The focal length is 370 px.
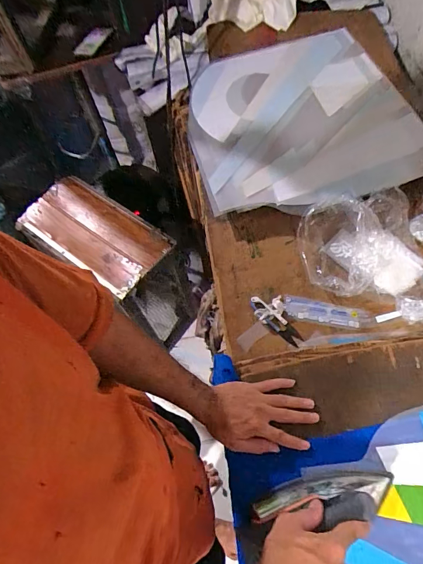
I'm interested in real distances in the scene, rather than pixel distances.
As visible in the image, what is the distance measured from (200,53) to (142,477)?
1.048m

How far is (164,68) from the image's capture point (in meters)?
1.008

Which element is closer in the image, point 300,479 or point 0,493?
point 0,493

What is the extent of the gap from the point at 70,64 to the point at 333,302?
40.70 inches

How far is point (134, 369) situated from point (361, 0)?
122.8 centimetres

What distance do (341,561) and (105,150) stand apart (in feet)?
5.443

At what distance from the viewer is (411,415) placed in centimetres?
57.6

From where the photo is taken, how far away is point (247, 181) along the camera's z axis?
2.548 feet

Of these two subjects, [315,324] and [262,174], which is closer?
[315,324]

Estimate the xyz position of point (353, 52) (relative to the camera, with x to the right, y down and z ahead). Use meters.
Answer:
(0.347, -0.562, 0.908)

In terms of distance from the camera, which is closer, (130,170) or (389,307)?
(389,307)

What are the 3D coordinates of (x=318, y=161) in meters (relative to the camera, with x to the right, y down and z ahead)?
(0.225, -0.253, 0.776)

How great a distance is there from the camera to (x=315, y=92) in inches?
33.52

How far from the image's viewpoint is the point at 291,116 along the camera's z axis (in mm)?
826

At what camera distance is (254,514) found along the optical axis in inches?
20.46

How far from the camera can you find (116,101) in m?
1.702

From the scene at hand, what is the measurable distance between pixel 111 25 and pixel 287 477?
1441mm

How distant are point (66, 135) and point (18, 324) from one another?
1502mm

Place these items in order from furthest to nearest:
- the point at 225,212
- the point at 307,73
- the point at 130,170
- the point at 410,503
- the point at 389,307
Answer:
the point at 130,170
the point at 307,73
the point at 225,212
the point at 389,307
the point at 410,503

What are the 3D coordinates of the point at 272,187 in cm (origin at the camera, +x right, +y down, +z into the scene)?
(12.6, -19.7, 76.7)

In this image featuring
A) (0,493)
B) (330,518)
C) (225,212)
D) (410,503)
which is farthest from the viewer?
(225,212)

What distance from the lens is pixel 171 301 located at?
155.2 cm

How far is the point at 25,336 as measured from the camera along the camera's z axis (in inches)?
11.22
